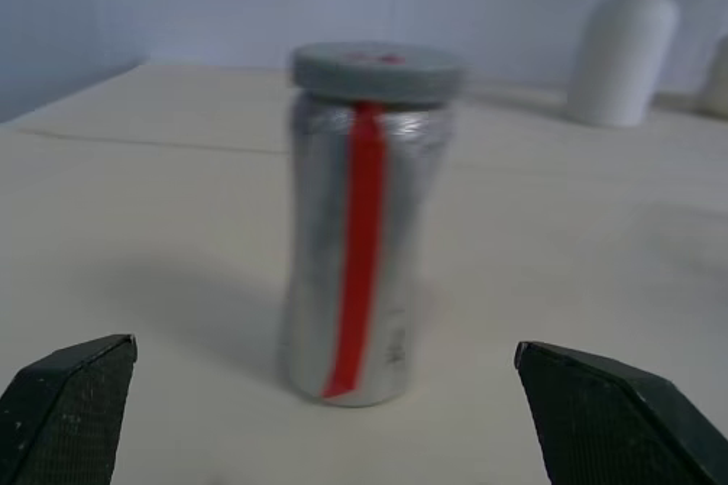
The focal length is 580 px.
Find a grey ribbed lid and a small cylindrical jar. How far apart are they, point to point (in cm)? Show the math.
Grey ribbed lid: pixel (384, 73), depth ≈ 14.2 cm
Small cylindrical jar: pixel (371, 120), depth ≈ 14.6 cm
Gap in the image plane ≈ 1.1 cm
Depth gap = 14.6 - 14.2 = 0.4 cm
Distance = √(gap in the image plane² + depth gap²) = √(1.1² + 0.4²) = 1.2 cm
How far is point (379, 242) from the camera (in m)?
0.16
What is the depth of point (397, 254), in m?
0.17
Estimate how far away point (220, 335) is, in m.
0.21
